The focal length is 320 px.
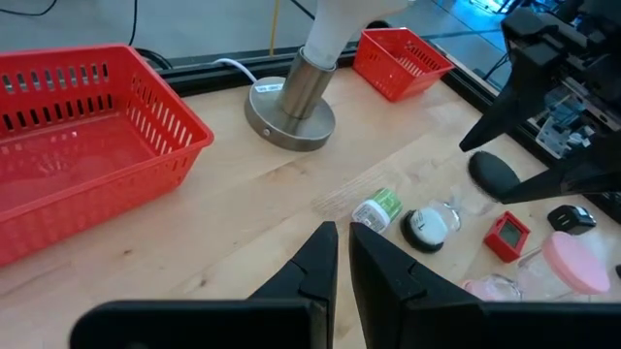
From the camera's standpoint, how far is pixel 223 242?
223 millimetres

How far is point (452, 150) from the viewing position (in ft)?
1.47

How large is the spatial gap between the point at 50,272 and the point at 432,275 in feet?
0.66

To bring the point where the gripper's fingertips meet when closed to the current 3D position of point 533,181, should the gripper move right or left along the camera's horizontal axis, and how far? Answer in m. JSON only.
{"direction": "right", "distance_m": 0.137}

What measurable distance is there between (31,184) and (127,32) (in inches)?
75.02

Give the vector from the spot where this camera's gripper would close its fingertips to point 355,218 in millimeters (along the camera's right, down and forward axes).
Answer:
(28, 17, 171)

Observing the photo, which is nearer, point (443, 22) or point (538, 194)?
point (538, 194)

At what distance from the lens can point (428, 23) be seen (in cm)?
414.0

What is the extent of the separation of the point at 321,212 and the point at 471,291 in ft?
0.47

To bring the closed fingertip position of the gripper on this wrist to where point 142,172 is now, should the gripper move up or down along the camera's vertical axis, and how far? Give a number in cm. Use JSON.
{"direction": "up", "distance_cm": 2.2}

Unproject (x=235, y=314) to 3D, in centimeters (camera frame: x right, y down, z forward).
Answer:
(-0.9, 1.6, 3.6)

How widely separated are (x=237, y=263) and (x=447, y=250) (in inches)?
8.24

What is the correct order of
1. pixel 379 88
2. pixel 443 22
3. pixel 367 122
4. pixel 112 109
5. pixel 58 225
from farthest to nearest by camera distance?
pixel 443 22, pixel 379 88, pixel 367 122, pixel 112 109, pixel 58 225

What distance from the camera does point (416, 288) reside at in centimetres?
6.2

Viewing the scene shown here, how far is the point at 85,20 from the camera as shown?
1.63 meters

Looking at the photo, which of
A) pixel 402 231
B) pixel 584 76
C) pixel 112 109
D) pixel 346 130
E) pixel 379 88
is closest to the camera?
pixel 584 76

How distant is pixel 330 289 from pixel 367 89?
43.4cm

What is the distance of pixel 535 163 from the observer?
1.758 feet

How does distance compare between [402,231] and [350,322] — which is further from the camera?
[402,231]

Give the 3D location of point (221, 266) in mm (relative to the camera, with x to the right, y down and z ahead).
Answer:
(-62, 59, 212)

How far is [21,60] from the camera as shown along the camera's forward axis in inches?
7.47

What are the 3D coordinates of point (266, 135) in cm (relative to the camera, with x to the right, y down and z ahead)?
(-4.5, -4.2, 30.6)

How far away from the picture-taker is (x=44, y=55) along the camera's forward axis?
0.20 metres

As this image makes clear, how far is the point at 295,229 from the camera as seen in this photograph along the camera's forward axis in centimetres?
25.5

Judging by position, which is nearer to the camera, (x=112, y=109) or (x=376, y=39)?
(x=112, y=109)

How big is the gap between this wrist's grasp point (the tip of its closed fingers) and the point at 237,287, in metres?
0.13

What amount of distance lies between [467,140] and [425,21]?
4636mm
